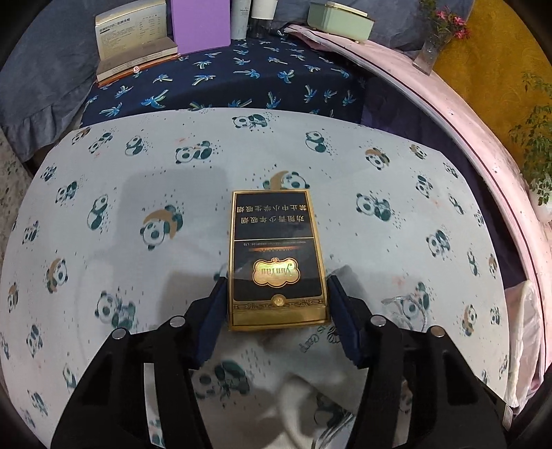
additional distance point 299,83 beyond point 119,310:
29 cm
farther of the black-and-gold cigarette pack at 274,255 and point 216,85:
Point 216,85
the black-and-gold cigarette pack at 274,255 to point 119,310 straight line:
11 cm
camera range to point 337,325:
9 cm
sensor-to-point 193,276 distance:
13 cm
